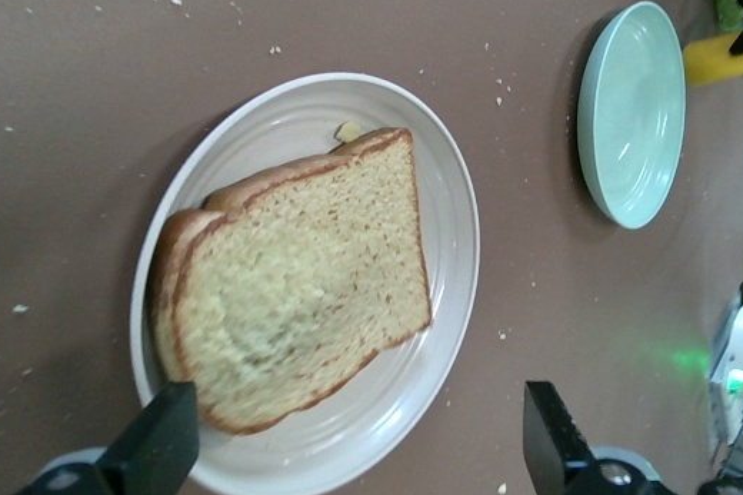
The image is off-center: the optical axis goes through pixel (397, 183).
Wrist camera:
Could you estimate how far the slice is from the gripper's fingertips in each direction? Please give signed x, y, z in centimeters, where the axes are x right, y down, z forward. -3.7, -2.0, 7.9
